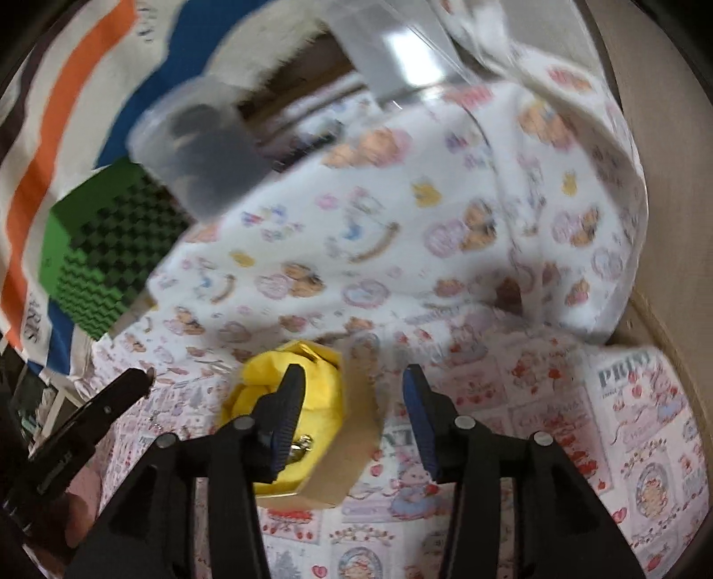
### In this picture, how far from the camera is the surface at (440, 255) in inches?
6.8

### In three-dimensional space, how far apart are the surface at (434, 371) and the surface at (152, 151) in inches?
10.4

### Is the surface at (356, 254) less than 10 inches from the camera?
Yes.

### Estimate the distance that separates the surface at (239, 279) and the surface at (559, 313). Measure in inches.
11.2

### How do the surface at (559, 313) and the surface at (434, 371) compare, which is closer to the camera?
surface at (434, 371)

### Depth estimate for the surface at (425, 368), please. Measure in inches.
7.1

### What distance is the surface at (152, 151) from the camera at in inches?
5.5

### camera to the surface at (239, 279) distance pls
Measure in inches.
7.8

